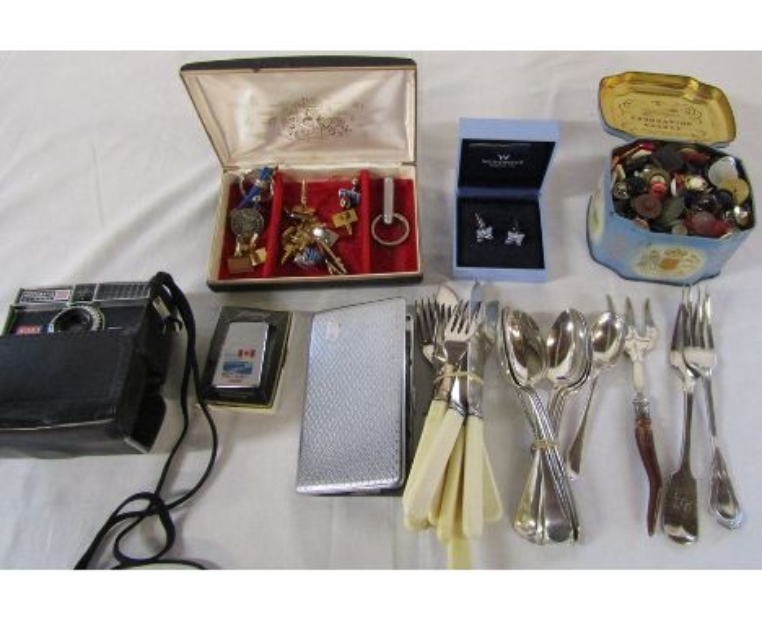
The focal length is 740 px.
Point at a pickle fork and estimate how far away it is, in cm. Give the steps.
Position in the image: (642, 401)
Edges: (629, 298), (652, 534)
Apparent size = √((652 − 629)² + (534 − 298)²) = 237 px
Actual size ≈ 17.0 cm
Distance from the camera = focal length × actual size ÷ apparent size = 740 × 17.0 ÷ 237 = 53.1 cm
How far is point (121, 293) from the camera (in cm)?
51.0
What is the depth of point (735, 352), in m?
0.538
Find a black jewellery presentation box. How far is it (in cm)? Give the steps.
Position in the image: (311, 170)
Edges: (280, 57), (341, 282)
Apparent size = √((341 − 280)² + (282 − 57)²) = 233 px
Actual size ≈ 18.8 cm
Distance from the camera = focal length × actual size ÷ apparent size = 740 × 18.8 ÷ 233 = 59.7 cm
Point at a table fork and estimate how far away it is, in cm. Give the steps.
Position in the image: (704, 372)
Edges: (699, 292), (728, 528)
Apparent size = √((728 − 699)² + (528 − 292)²) = 238 px
Actual size ≈ 16.8 cm
Distance from the camera = focal length × actual size ÷ apparent size = 740 × 16.8 ÷ 238 = 52.2 cm
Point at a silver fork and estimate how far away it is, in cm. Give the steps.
Position in the image: (683, 477)
Edges: (683, 543), (686, 289)
Apparent size = √((686 − 683)² + (543 − 289)²) = 254 px
Actual size ≈ 16.4 cm
Distance from the camera = focal length × actual size ÷ apparent size = 740 × 16.4 ÷ 254 = 47.8 cm
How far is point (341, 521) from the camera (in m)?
0.497
